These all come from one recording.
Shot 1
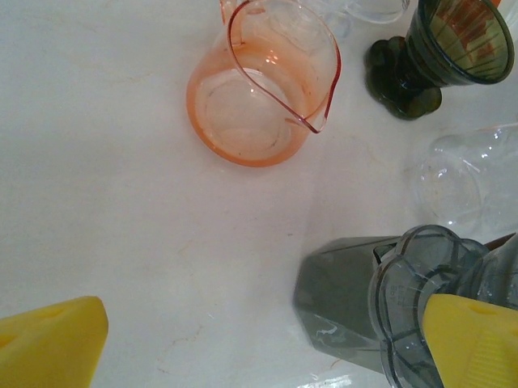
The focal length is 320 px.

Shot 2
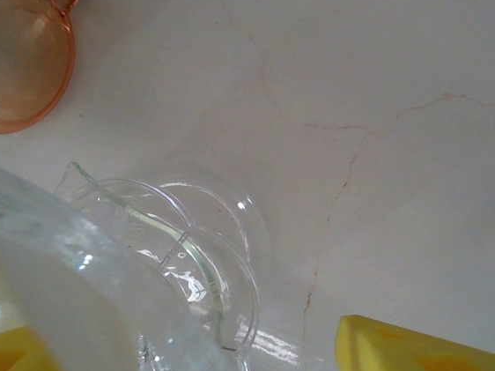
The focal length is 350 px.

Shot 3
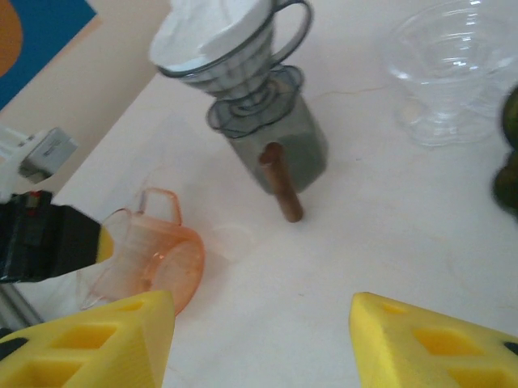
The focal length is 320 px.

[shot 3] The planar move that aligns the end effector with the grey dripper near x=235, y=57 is 0.018m left and 0.059m up.
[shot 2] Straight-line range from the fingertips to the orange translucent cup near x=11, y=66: 0.217m.
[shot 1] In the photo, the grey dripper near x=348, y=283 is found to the right of the gripper.
